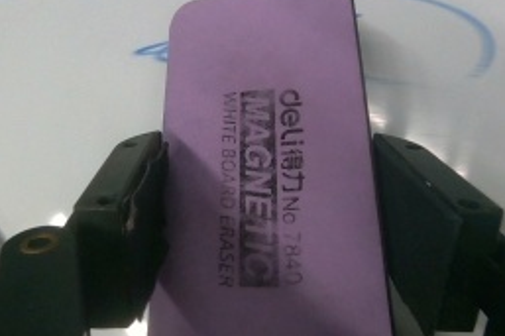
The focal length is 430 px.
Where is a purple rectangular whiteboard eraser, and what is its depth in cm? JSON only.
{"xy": [268, 307], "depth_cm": 7.8}
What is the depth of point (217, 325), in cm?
7.9
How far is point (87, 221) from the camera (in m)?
0.068
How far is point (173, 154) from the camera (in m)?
0.094
